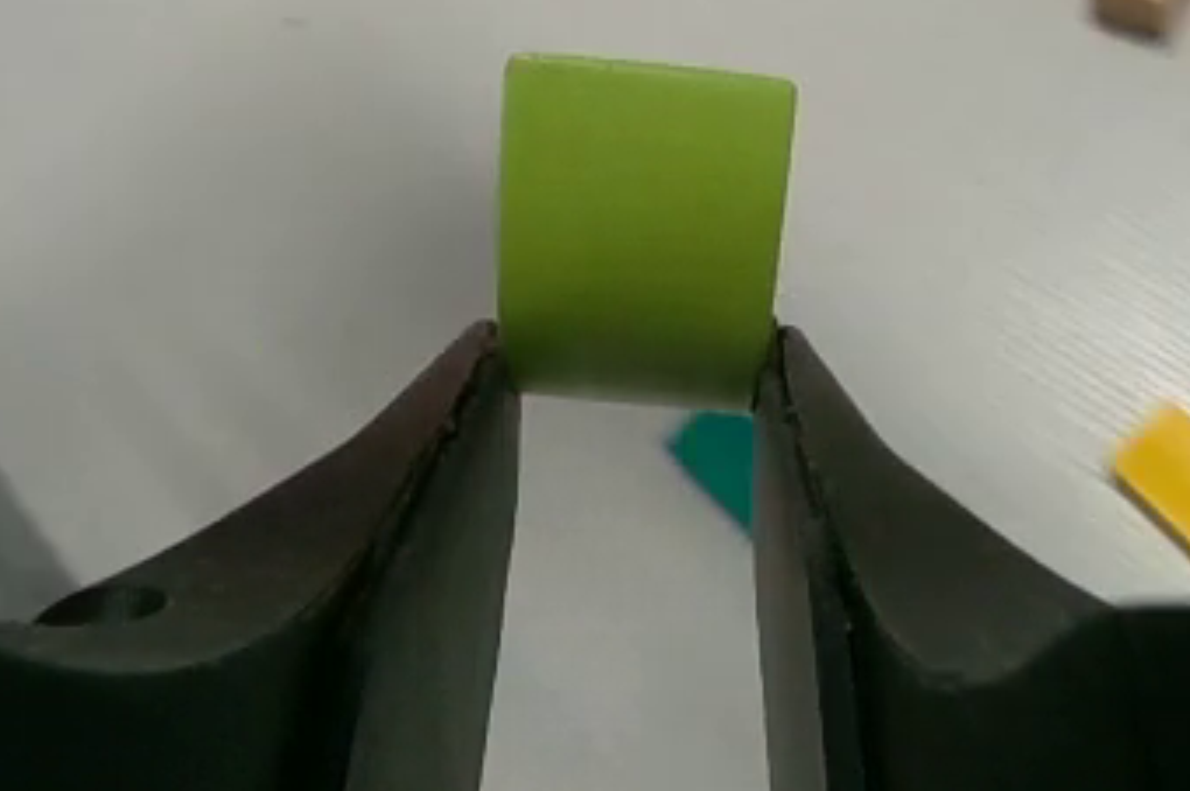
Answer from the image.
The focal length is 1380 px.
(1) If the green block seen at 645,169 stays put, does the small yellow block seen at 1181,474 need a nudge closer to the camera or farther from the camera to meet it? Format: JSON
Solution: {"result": "closer"}
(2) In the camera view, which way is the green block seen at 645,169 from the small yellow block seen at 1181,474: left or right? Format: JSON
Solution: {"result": "left"}
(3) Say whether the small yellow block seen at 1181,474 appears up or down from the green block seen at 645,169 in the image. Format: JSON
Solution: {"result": "down"}
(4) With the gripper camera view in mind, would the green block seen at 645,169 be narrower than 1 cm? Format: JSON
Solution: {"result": false}
